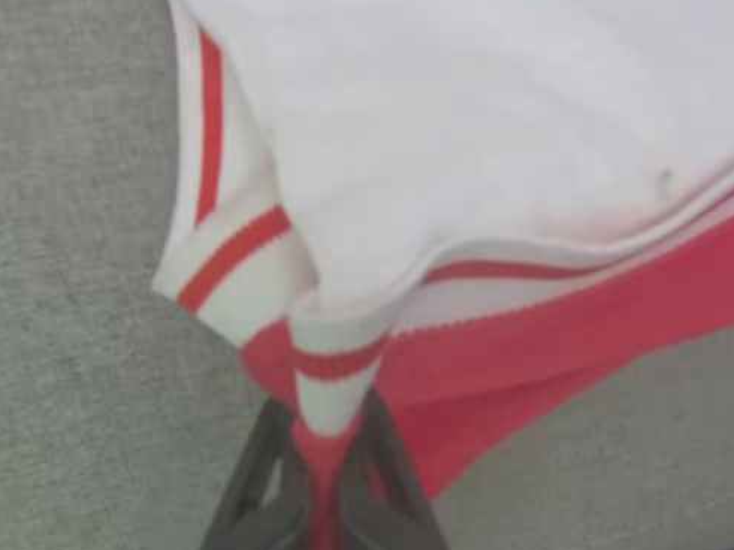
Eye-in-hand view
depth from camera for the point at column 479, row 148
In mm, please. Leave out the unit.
131
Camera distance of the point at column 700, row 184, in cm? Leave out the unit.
14.2
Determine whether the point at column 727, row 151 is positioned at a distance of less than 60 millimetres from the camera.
No
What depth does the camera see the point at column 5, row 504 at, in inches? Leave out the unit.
5.5
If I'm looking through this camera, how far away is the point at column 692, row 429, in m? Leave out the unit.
0.175
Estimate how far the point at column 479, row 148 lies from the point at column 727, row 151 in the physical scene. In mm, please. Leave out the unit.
52
